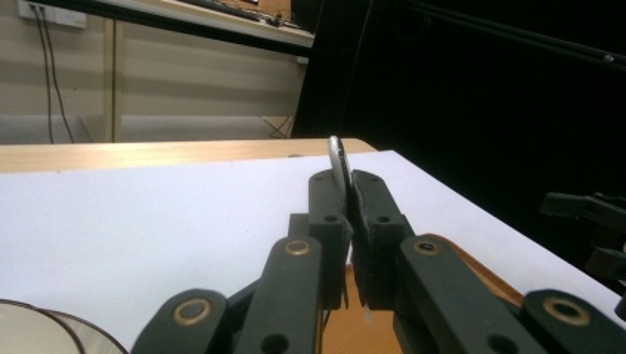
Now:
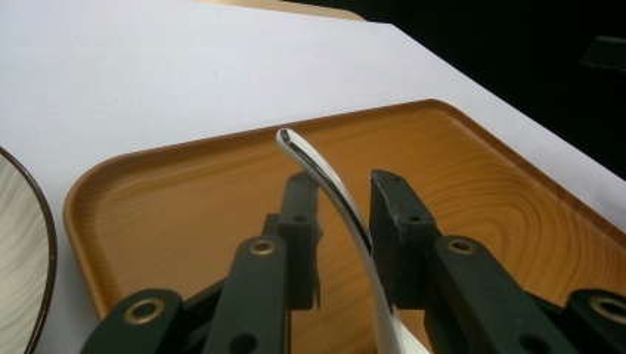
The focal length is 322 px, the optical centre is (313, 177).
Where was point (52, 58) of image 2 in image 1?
[135, 237]
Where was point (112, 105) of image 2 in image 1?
[175, 275]
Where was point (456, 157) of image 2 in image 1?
hidden
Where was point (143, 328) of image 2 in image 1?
on the gripper
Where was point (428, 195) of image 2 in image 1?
hidden
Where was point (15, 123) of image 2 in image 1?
[114, 300]
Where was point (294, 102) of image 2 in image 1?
hidden
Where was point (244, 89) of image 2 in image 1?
[270, 244]
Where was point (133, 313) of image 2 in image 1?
on the gripper
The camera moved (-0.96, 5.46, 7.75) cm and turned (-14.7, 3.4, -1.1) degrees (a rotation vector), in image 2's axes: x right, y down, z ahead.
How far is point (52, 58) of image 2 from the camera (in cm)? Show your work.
In image 1: (135, 237)
Lens distortion: small
Corrected for the turn = (135, 237) rotated by (14.7, -3.4, 1.1) degrees = (111, 151)
Parallax in y = 151 - 58 = 93 px
Pixels from centre = 151 - 177 = -26 px
Depth = (focal length * move down - pixels from centre * move ahead) / parallax = (322 * 5.46 - (-26) * 7.75) / 93 = (1758.12 - (-201.5)) / 93 = 1959.62 / 93 = 21.1 cm
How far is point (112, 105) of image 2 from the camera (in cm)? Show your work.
In image 1: (175, 275)
Lens distortion: small
Corrected for the turn = (175, 275) rotated by (14.7, -3.4, 1.1) degrees = (157, 188)
Parallax in y = 188 - 105 = 83 px
Pixels from centre = 188 - 177 = 11 px
Depth = (focal length * move down - pixels from centre * move ahead) / parallax = (322 * 5.46 - 11 * 7.75) / 83 = (1758.12 - 85.25) / 83 = 1672.87 / 83 = 20.2 cm
